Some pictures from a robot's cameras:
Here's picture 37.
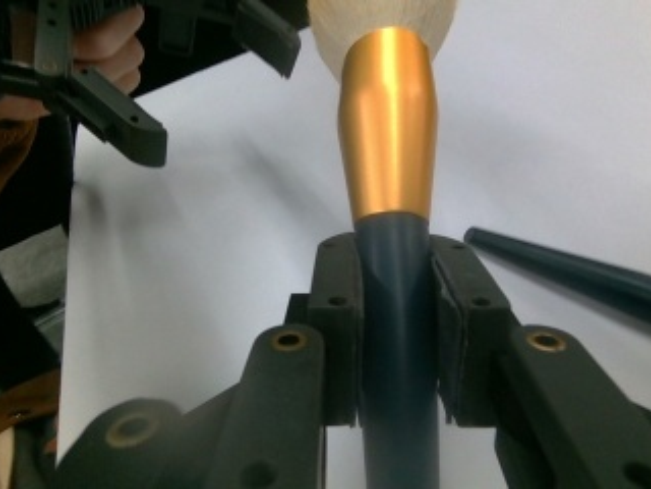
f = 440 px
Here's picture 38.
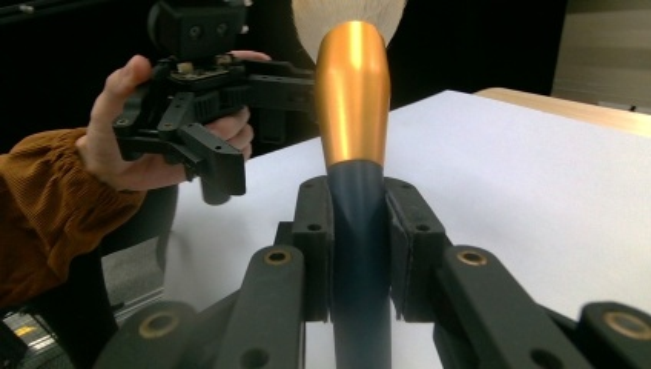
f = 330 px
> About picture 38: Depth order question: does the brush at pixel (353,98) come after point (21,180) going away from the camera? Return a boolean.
false
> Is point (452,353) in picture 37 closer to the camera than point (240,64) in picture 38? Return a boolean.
true
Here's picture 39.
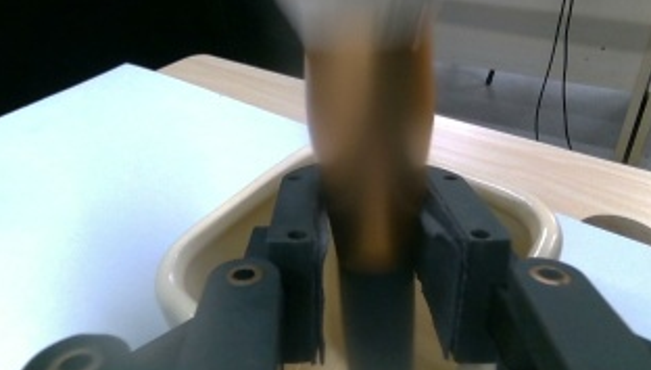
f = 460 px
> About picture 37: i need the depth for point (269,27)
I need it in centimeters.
22.6
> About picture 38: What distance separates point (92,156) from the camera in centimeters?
24.1
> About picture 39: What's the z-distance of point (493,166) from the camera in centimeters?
34.1
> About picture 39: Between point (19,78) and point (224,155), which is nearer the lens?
point (224,155)
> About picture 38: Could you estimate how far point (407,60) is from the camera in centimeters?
107.6
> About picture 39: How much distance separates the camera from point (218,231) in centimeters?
12.5
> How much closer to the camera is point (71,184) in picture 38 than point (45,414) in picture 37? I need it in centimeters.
10.3
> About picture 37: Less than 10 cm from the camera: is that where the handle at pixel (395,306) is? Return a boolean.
true
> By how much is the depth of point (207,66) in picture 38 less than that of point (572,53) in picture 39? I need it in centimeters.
99.4
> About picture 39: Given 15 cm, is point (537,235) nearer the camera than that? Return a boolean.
true
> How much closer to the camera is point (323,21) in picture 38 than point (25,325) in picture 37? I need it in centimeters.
37.2
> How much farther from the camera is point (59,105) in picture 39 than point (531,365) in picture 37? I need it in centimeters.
41.8
